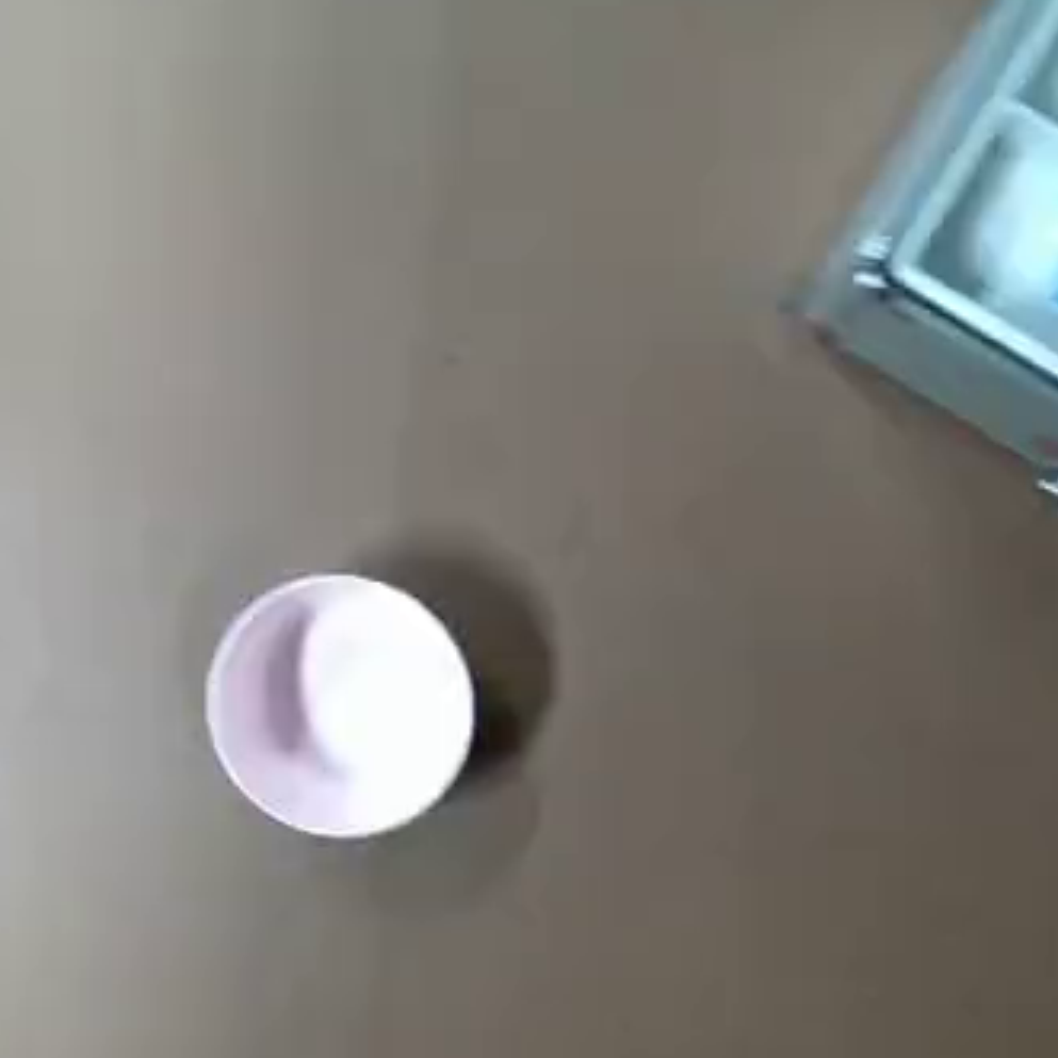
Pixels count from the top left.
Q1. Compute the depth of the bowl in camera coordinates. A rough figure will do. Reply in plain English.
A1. The depth of the bowl is 0.60 meters.

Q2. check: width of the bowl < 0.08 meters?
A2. No.

